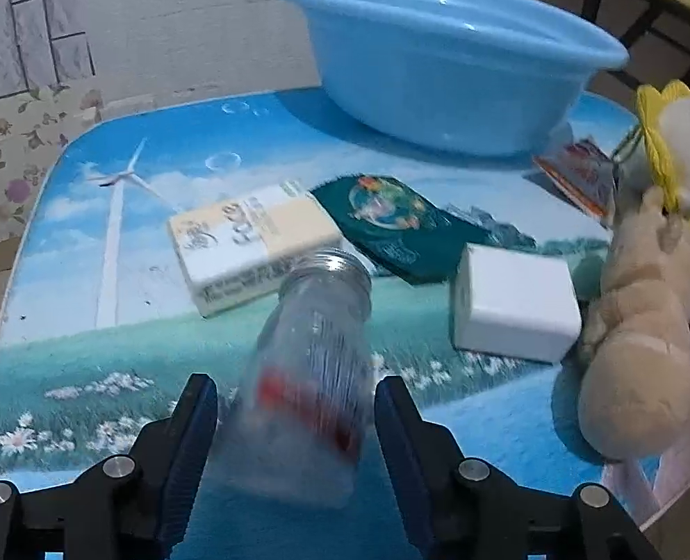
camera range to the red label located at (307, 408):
9.3 cm
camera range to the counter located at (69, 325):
15.4 cm
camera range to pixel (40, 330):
15.0 cm
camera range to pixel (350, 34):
20.7 cm
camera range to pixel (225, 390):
14.2 cm
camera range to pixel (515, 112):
22.0 cm
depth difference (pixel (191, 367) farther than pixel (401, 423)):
5.4 cm
